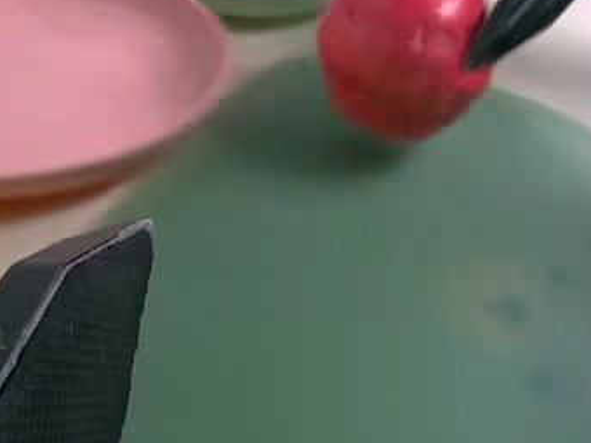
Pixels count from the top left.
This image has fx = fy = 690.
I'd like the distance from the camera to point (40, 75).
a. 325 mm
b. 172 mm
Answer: a
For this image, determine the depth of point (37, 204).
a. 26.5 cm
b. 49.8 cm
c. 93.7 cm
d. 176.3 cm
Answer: a
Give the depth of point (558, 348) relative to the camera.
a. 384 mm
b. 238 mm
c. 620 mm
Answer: b
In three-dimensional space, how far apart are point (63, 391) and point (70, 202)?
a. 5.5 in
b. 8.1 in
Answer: b
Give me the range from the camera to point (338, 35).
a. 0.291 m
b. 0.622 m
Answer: a
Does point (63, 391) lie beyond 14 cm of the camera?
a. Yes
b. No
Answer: b
